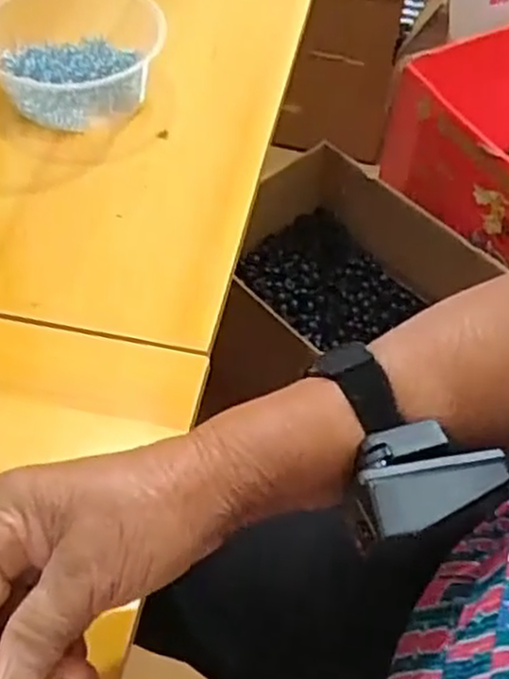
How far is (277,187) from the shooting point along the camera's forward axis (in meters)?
0.971

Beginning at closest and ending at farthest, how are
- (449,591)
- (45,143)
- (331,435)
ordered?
(331,435)
(449,591)
(45,143)

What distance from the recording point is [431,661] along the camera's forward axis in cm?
31.2

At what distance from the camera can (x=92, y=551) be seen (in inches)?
10.20

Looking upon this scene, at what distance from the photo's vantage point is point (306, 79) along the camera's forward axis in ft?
4.098

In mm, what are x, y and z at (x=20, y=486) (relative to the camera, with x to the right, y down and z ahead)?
(-88, 56, 275)

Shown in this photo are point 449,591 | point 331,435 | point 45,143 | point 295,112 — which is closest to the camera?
point 331,435

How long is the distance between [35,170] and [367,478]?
1.306ft

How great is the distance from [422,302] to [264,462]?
2.526 feet

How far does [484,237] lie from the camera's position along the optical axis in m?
0.894

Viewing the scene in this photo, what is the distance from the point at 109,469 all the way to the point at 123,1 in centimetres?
45.4

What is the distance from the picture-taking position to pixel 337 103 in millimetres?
1313

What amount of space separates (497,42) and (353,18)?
23.5cm

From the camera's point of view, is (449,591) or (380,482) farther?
(449,591)

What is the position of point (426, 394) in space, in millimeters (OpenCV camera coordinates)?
(71, 23, 302)

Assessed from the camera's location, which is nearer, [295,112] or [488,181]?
[488,181]

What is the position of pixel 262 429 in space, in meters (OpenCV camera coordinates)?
(0.003, 0.036, 0.295)

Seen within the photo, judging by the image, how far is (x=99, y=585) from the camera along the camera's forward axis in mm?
260

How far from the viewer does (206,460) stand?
284 millimetres

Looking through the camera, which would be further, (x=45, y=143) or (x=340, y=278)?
(x=340, y=278)

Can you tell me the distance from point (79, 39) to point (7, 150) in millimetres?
127

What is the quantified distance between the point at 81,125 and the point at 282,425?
38.6 centimetres

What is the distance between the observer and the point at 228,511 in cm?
28.5
